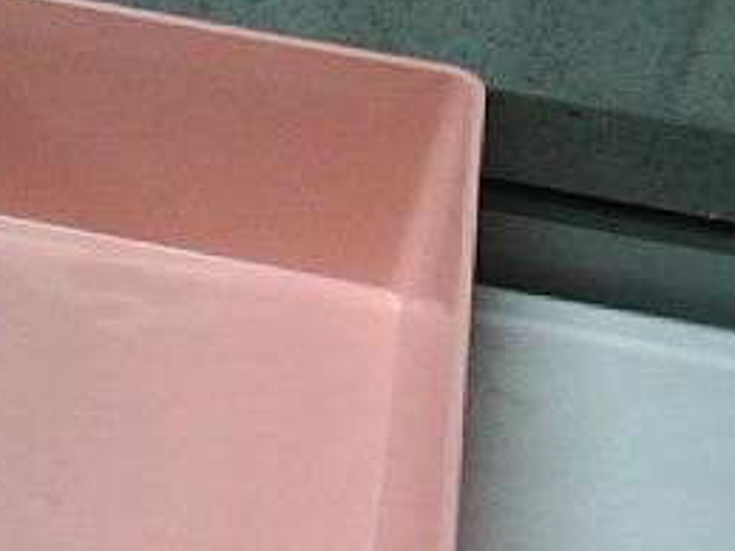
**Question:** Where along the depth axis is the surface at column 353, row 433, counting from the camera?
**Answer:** 50.8 cm

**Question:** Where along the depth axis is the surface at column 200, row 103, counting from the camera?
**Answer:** 53.0 cm

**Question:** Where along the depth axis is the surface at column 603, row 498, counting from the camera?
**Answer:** 51.0 cm

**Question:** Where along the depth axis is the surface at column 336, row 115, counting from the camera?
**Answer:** 52.9 cm

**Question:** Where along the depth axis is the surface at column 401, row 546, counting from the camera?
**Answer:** 41.4 cm

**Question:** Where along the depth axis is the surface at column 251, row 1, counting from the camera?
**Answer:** 55.5 cm

